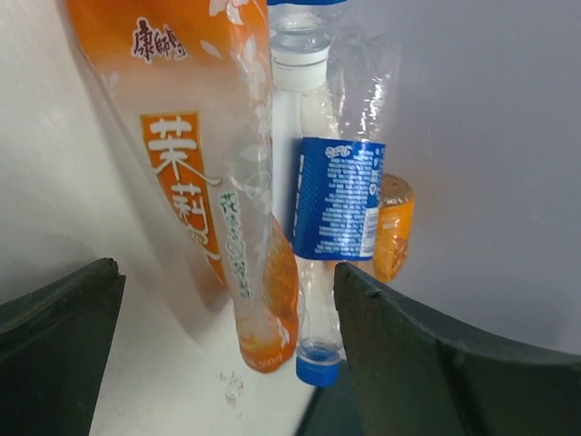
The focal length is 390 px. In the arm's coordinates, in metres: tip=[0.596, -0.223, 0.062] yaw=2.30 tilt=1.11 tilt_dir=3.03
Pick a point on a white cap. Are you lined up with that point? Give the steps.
White cap: at (298, 67)
Where the gripper would land if it went straight down: (224, 267)
Gap right in the picture ≈ 0.087 m
Gap up in the picture ≈ 0.083 m
Picture right, in the arm's axes = (cos(yaw), sin(yaw)) = (cos(2.30), sin(2.30)) = (-0.666, 0.746)
Picture up, in the arm's axes = (-sin(yaw), cos(yaw)) = (-0.746, -0.666)
Move = gap right * picture right + gap up * picture up = 0.087 * (-0.666, 0.746) + 0.083 * (-0.746, -0.666) = (-0.120, 0.010) m
Goal = tip + move = (0.596, -0.223) + (-0.120, 0.010) = (0.476, -0.213) m
Distance to move = sqrt((-0.120)^2 + 0.010^2) = 0.120 m
Lined up (within 0.02 m)? 0.120 >= 0.02, so no
